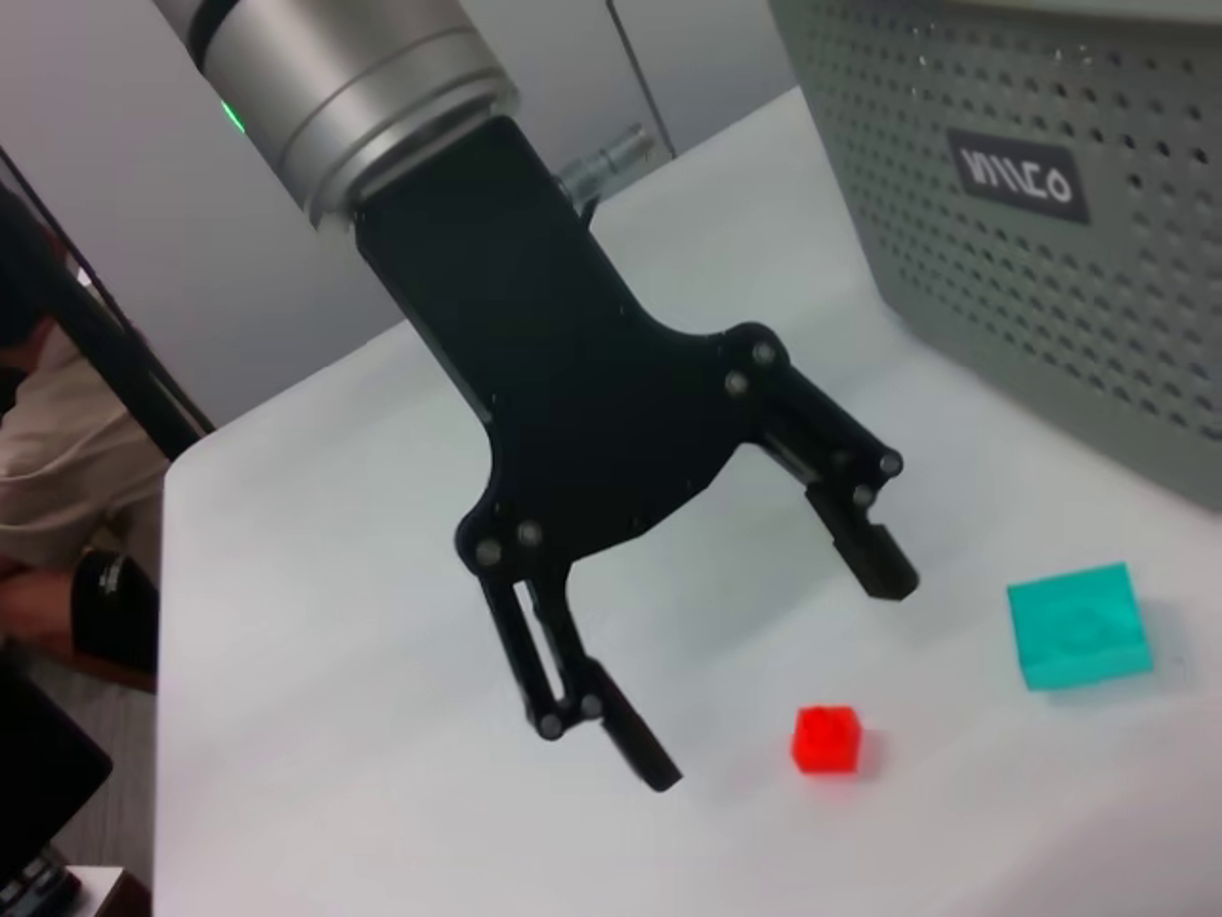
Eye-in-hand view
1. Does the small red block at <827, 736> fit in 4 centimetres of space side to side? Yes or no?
yes
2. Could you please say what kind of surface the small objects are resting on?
A smooth white tabletop
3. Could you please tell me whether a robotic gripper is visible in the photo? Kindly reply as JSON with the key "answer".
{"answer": "yes"}
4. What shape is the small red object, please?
Roughly a cube
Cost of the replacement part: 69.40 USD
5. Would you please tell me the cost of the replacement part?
The replacement part costs 69.40 USD.
